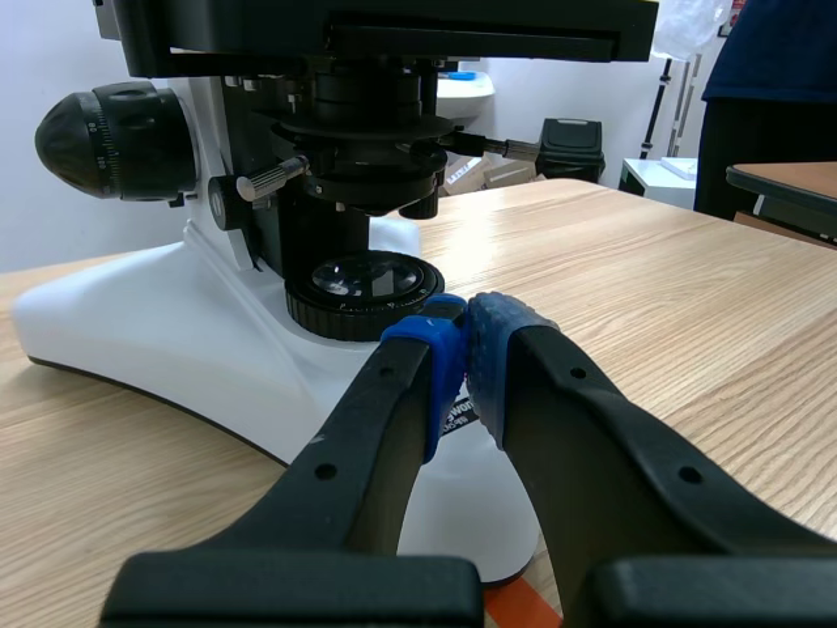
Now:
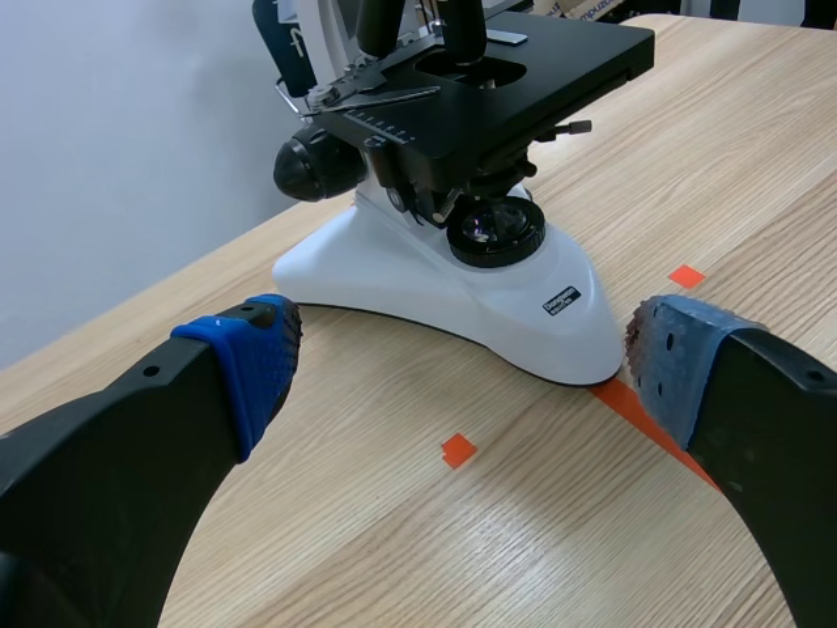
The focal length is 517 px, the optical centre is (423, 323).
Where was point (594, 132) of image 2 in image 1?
[515, 255]
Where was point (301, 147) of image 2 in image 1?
[94, 101]
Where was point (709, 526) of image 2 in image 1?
out of view
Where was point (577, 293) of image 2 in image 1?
[473, 413]
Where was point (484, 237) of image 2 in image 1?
[342, 290]
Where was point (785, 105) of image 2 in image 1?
[716, 272]
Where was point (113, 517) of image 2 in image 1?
on the gripper
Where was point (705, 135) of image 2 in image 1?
[637, 281]
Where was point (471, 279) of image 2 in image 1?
[305, 354]
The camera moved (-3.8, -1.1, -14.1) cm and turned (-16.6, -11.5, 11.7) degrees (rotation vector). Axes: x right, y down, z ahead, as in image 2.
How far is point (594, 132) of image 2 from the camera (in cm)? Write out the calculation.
In image 1: (515, 255)
Lens distortion: small
Without the rotation = (515, 255) rotated by (16.6, 11.5, -11.7) degrees = (607, 51)
Disparity in y = 51 - 132 = -81 px
Pixels from centre = 51 - 323 = -272 px
Depth = (focal length * move down - pixels from centre * move ahead) / disparity = (517 * (-1.1) - (-272) * (-14.1)) / (-81) = (-568.7 - 3835.2) / (-81) = -4403.9 / (-81) = 54.4 cm
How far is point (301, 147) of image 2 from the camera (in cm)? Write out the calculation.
In image 1: (94, 101)
Lens distortion: small
Without the rotation = (94, 101) rotated by (16.6, 11.5, -11.7) degrees = (134, 5)
Disparity in x = 134 - 301 = -167 px
Pixels from centre = 134 - 423 = -289 px
Depth = (focal length * move right - pixels from centre * move ahead) / disparity = (517 * (-3.8) - (-289) * (-14.1)) / (-167) = (-1964.6 - 4074.9) / (-167) = -6039.5 / (-167) = 36.2 cm
